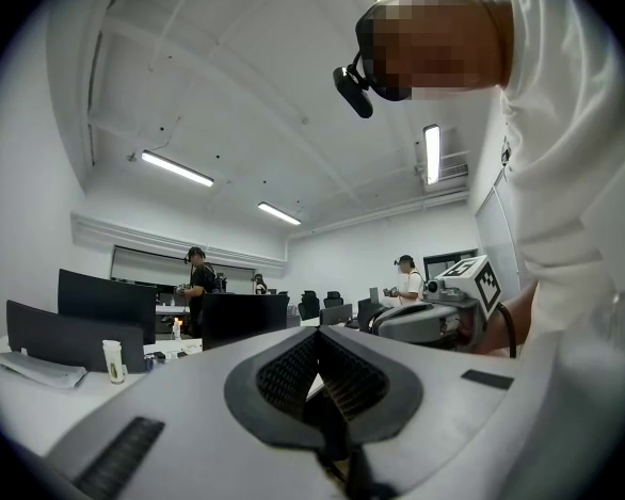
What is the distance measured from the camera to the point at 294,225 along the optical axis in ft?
17.023

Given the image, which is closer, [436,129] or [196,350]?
[196,350]

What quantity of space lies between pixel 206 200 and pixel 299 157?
258.5cm

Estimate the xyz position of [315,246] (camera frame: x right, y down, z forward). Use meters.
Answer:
(0.075, -0.090, 4.592)

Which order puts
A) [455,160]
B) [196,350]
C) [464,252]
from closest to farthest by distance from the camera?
[196,350], [455,160], [464,252]

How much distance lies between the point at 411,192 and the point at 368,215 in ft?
3.814

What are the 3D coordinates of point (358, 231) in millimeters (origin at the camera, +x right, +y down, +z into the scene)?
(1169, -456, 3956)

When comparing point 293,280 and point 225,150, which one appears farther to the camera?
point 293,280

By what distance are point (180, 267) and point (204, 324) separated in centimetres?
349.5

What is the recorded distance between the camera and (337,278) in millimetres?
4034

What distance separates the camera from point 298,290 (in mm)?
4650

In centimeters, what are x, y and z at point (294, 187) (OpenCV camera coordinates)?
(-40.9, -144.7, 354.8)

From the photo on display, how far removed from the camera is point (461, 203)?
8.781 ft

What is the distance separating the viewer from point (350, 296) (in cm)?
376.3

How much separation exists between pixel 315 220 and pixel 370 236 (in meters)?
1.749

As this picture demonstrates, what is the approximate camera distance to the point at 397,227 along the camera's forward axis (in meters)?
3.455

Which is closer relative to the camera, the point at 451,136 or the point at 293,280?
the point at 451,136

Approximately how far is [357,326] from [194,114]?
3682 mm

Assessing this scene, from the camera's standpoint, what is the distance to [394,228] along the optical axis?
3.487 metres

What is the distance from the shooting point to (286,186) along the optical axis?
3499 millimetres

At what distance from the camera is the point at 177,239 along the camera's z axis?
2632 millimetres

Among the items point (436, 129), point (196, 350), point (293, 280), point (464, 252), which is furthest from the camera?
point (293, 280)

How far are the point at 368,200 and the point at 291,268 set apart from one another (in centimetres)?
295.0
